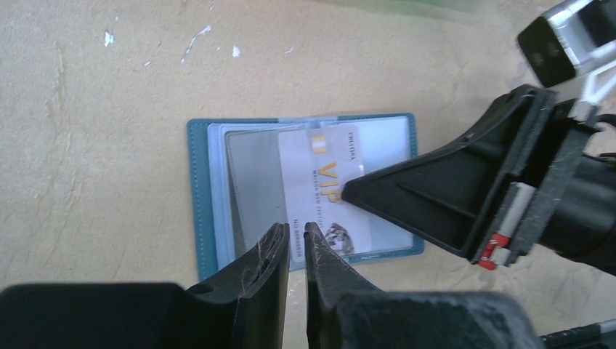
Point (x=582, y=91) and point (x=416, y=78): distance?
a: 0.077 m
b: 0.118 m

b: 0.118 m

Point (x=546, y=168) and point (x=416, y=78): which of them is farther from the lens?
a: point (x=416, y=78)
b: point (x=546, y=168)

a: point (x=416, y=78)

Work out whether point (x=307, y=241) or point (x=184, y=88) is the more distant one.
a: point (x=307, y=241)
b: point (x=184, y=88)

b: point (x=184, y=88)

Which has the larger depth value, point (x=508, y=18) or point (x=59, y=193)?
a: point (x=59, y=193)
b: point (x=508, y=18)

b: point (x=508, y=18)

